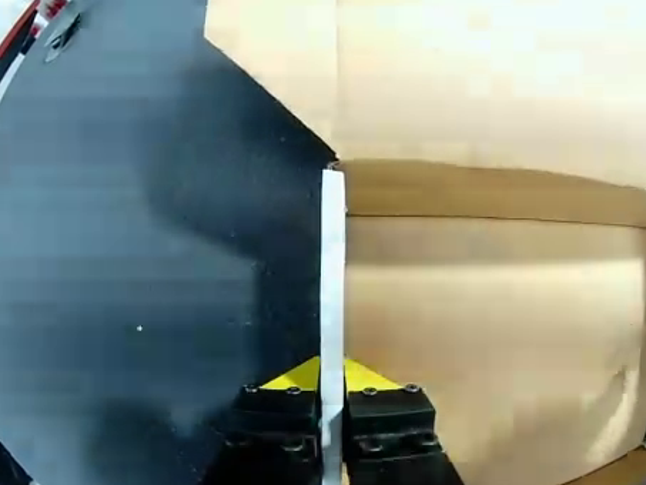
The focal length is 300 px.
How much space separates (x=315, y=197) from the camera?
4.62 inches

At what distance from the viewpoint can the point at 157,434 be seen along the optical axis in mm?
105

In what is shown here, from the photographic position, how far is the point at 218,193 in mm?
123

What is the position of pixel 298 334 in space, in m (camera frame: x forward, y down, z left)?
(0.108, 0.034, 0.009)

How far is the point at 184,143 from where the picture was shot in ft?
0.429

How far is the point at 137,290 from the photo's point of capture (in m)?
0.119

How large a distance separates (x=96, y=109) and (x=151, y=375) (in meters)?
0.177

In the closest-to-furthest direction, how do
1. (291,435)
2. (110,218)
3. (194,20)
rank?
(291,435), (110,218), (194,20)

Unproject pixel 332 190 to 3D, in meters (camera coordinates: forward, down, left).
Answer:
(0.099, -0.017, -0.003)

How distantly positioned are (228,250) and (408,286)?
0.079 m

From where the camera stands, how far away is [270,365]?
0.107m

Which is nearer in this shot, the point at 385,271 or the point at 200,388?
the point at 200,388

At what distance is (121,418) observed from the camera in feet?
0.356

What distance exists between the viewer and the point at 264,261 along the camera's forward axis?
115 millimetres

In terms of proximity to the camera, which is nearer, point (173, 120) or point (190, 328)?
point (190, 328)

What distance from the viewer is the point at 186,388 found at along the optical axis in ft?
0.356

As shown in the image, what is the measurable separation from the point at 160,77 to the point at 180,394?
6.86 inches

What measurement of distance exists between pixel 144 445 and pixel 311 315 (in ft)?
0.370

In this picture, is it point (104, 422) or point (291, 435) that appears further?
point (104, 422)

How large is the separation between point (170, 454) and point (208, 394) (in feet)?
0.149

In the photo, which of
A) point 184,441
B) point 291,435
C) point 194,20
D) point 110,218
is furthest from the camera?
point 194,20

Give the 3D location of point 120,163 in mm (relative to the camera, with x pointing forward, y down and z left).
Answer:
(135, -44, 112)

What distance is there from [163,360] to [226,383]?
0.032 m
